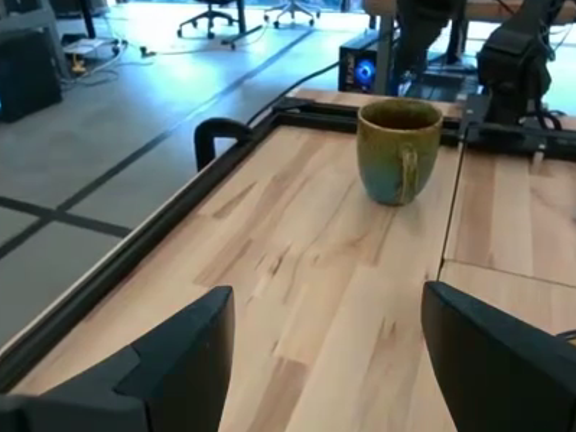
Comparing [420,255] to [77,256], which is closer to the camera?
[420,255]

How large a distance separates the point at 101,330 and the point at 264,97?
2886 millimetres

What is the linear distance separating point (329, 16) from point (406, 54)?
4.794 metres

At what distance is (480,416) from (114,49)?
4.473m

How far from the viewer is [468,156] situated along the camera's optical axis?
28.13 inches

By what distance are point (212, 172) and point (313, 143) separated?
0.186 meters

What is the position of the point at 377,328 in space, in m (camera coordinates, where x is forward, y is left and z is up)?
(0.433, -0.083, -0.104)

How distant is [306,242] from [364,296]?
106 millimetres

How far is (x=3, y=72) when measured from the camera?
9.114 feet

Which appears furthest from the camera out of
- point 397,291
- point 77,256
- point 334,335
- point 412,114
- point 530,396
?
point 77,256

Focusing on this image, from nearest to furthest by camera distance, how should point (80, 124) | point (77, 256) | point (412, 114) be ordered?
point (412, 114) < point (77, 256) < point (80, 124)

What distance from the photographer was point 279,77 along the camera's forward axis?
11.493 ft

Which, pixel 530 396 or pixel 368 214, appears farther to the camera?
pixel 368 214

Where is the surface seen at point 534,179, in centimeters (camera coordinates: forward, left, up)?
(65.3, -34.4, 5.0)

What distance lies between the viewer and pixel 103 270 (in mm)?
488

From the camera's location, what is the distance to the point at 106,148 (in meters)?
2.572

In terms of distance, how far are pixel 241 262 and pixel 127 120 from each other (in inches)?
104.18

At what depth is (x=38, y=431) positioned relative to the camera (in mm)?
36

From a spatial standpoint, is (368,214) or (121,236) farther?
(121,236)

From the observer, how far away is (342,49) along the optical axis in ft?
8.454

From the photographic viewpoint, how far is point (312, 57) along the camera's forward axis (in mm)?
3910

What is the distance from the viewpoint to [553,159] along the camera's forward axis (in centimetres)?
70.4

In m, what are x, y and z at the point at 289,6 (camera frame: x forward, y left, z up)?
(4.925, -0.014, 2.197)
